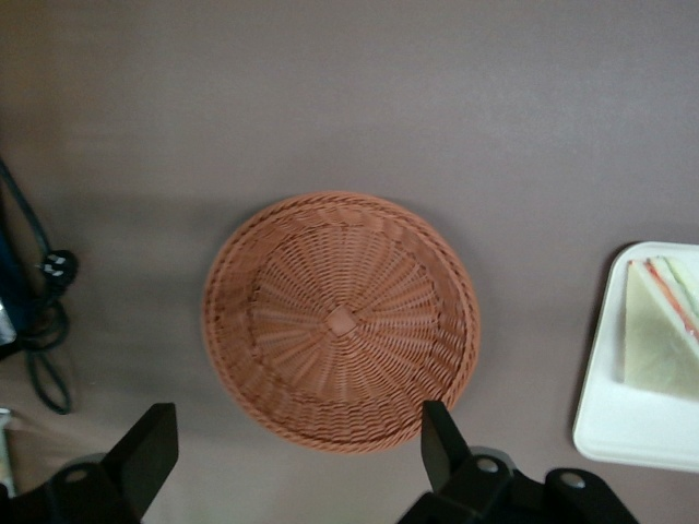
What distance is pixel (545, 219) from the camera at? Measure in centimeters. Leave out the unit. 44.8
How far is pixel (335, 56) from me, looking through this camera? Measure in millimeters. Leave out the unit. 427
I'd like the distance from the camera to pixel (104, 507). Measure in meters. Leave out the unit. 0.085
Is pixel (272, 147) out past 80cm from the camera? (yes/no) no
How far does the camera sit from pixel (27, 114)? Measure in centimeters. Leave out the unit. 47.5
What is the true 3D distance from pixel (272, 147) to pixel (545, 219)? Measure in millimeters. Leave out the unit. 302
